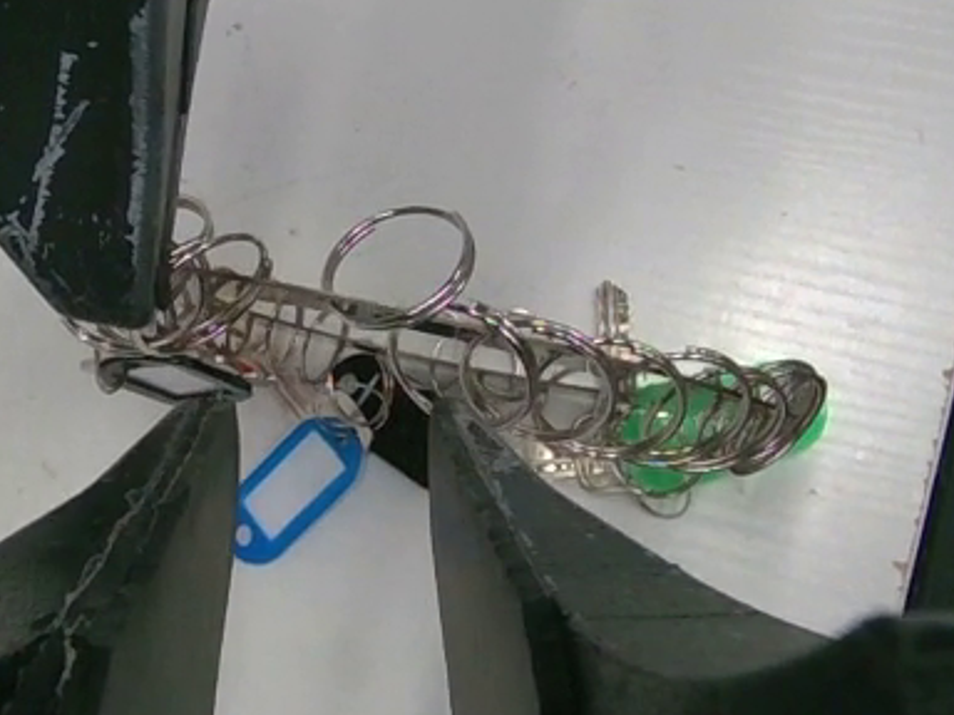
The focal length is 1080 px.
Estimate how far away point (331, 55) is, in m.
0.332
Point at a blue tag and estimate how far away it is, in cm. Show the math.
Position in the image: (291, 490)
Edges: (263, 461), (320, 517)
Apparent size = √((320 − 263)² + (517 − 461)²) = 80 px
Physical size ≈ 2.3 cm
Distance from the camera = focal length × physical size ÷ apparent size = 1080 × 2.3 ÷ 80 = 31.1 cm
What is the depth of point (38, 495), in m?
0.333
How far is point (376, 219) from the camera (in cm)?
31.4
